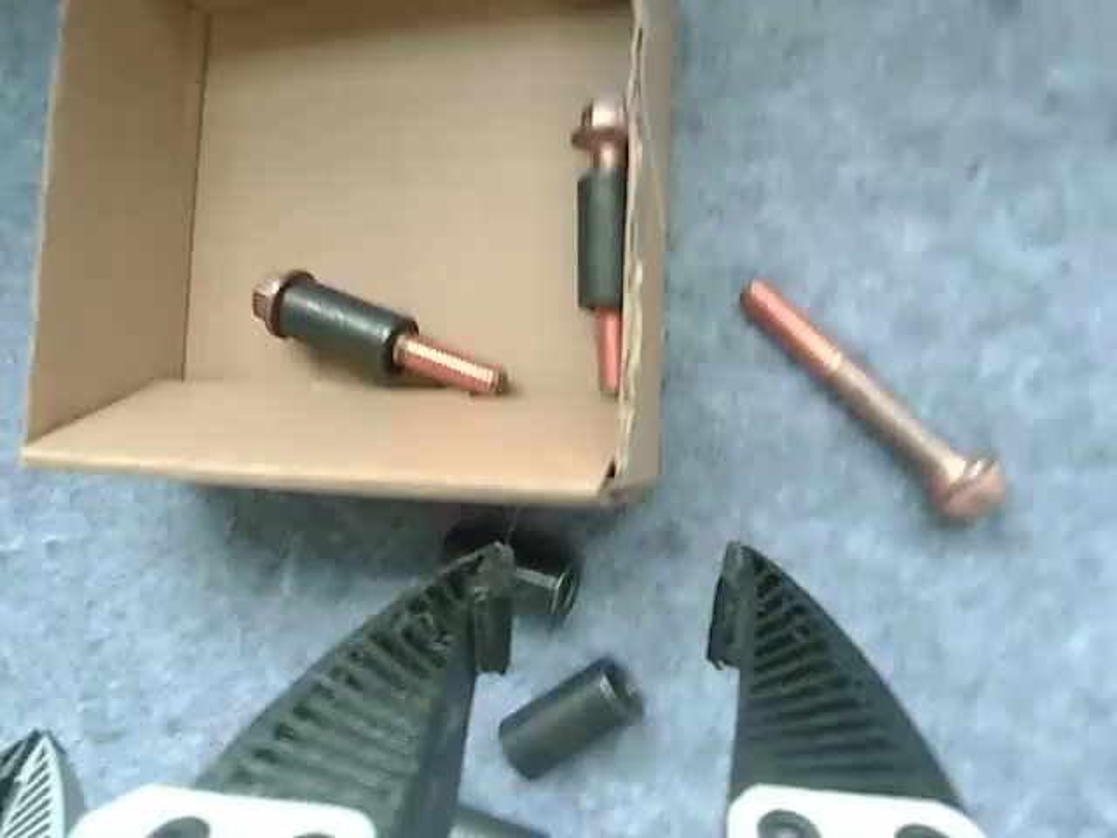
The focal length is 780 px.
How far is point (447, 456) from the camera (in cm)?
17.2
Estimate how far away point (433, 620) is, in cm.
10.5
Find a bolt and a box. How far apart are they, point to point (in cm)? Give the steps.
Bolt: at (967, 487), depth ~ 16.6 cm
Box: at (370, 144), depth ~ 23.2 cm
Difference in the image plane ~ 17.2 cm
Depth difference = 23.2 - 16.6 = 6.6 cm
Total distance = sqrt(difference in the image plane**2 + depth difference**2) = sqrt(17.2**2 + 6.6**2) = 18.4 cm
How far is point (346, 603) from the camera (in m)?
0.228
